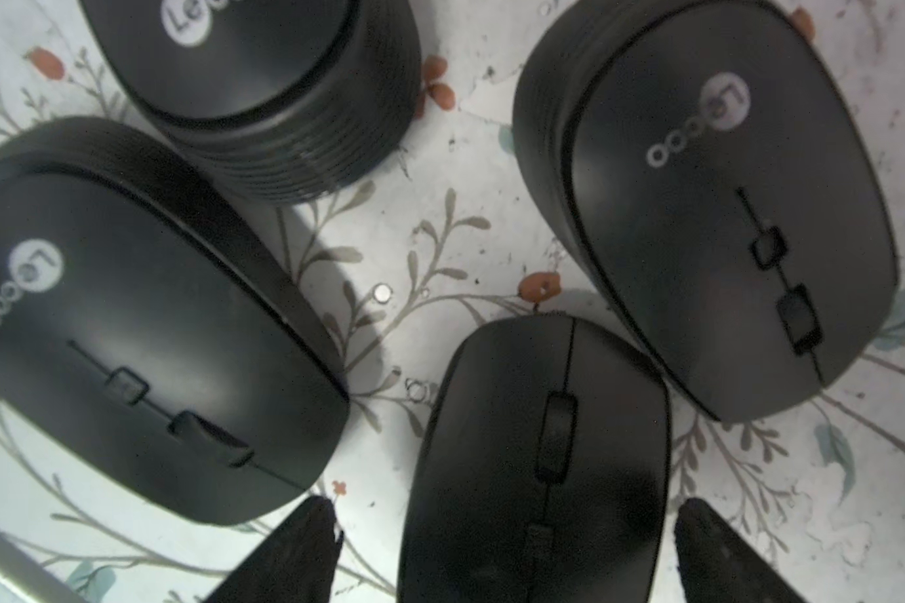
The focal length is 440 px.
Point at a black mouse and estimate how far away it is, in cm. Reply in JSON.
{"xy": [539, 492], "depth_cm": 9.2}
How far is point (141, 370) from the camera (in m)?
0.09
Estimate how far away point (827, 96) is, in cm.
8.1
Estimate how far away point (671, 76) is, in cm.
7.7
